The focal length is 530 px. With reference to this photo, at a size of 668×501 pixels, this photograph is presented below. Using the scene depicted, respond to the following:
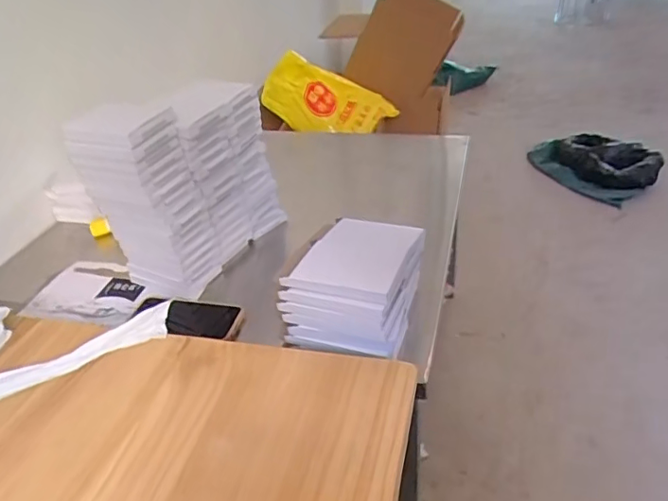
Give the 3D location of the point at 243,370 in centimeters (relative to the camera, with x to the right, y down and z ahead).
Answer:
(-10.6, 14.0, 62.5)

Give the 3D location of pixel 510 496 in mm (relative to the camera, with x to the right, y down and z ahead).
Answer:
(337, 471, 1019)

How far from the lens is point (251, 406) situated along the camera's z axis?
578mm

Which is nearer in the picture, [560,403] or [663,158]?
[560,403]

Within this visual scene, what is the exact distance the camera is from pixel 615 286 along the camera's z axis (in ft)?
5.083

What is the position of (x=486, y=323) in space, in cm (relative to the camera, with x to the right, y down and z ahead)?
(40.6, 19.5, 141.7)

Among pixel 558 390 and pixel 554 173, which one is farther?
pixel 554 173

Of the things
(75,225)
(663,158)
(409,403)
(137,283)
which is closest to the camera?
(409,403)

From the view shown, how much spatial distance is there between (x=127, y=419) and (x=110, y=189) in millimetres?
335

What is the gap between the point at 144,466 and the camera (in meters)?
0.528

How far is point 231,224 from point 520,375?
0.799 metres

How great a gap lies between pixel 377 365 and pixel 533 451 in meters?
0.682

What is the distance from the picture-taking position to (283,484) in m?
0.498

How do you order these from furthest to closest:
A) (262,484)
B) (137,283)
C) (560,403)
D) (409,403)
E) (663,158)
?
(663,158) → (560,403) → (137,283) → (409,403) → (262,484)

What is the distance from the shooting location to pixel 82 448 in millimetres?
561

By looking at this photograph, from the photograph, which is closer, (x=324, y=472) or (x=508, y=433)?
(x=324, y=472)

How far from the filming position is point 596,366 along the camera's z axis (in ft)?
4.222

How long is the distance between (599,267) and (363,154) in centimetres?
79.9

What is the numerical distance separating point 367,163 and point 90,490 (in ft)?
3.546

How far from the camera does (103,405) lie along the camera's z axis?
0.610 meters

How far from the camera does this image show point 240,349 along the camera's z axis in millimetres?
657

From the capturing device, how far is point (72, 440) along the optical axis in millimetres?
571

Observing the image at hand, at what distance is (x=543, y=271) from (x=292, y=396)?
116.0 centimetres
